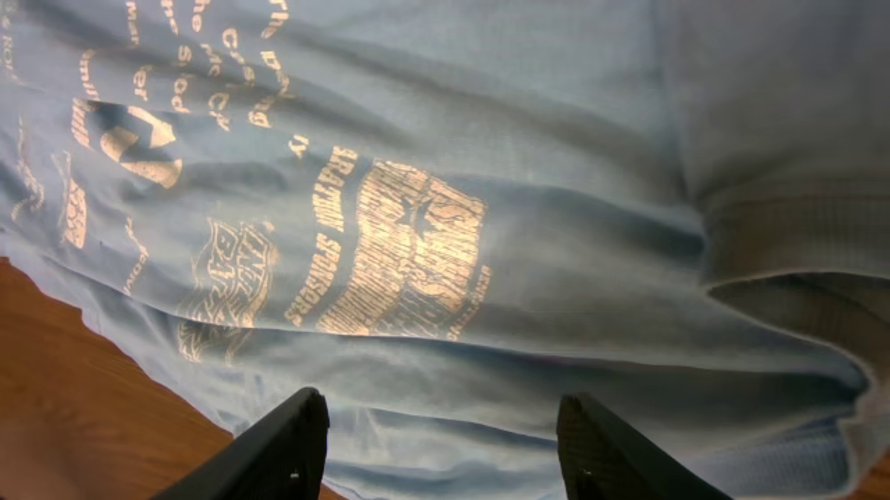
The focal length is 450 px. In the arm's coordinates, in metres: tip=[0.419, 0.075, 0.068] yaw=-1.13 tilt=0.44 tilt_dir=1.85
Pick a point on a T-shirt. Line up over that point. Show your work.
T-shirt: at (459, 209)
Going straight down, the gripper lands at: (534, 277)
Offset right in the image ≈ -0.030 m
Offset up in the image ≈ 0.021 m
Image right, in the arm's axes = (cos(yaw), sin(yaw)) = (cos(-1.13), sin(-1.13)) = (0.427, -0.904)
Image up, in the arm's axes = (-sin(yaw), cos(yaw)) = (0.904, 0.427)
Move = offset right × image right + offset up × image up = -0.030 × (0.427, -0.904) + 0.021 × (0.904, 0.427) = (0.006, 0.036) m
New position = tip + move = (0.419, 0.075) + (0.006, 0.036) = (0.425, 0.111) m
Distance to move = √(0.006² + 0.036²) = 0.036 m
Lined up before the move (within 0.02 m)? 0.036 ≥ 0.02, so no
